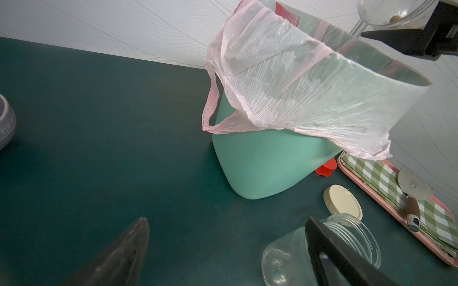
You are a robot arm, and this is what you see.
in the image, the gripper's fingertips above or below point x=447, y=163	Below.
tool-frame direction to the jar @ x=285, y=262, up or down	Down.
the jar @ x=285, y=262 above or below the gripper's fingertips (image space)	Below.
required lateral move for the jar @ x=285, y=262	Right.
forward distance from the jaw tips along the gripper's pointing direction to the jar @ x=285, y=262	8.4 centimeters.
